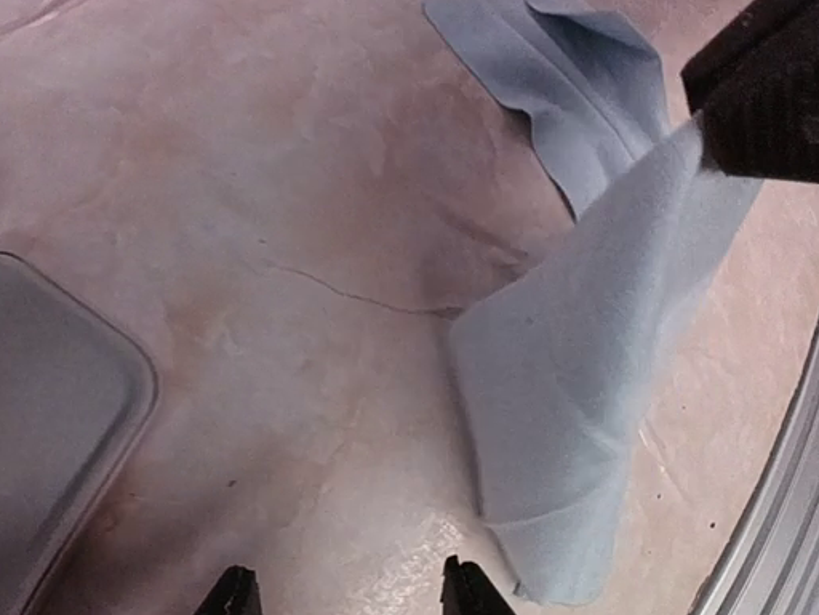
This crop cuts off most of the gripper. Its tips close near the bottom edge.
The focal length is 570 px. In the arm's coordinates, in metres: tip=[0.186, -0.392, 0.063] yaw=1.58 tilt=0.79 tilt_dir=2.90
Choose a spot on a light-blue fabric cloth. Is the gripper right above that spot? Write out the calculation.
Light-blue fabric cloth: pixel (559, 354)
Where the gripper would land: (301, 553)
Offset right in the image ≈ 0.052 m
Offset up in the image ≈ 0.047 m
Image right, in the arm's axes = (cos(yaw), sin(yaw)) = (cos(1.58), sin(1.58)) = (-0.009, 1.000)
Image up, in the arm's axes = (-sin(yaw), cos(yaw)) = (-1.000, -0.009)
Move = offset right × image right + offset up × image up = 0.052 × (-0.009, 1.000) + 0.047 × (-1.000, -0.009) = (-0.047, 0.052) m
Target = tip + move = (0.186, -0.392) + (-0.047, 0.052) = (0.139, -0.340) m
Distance to move = √((-0.047)² + 0.052²) = 0.070 m
Lined up (within 0.02 m)? 0.070 ≥ 0.02, so no
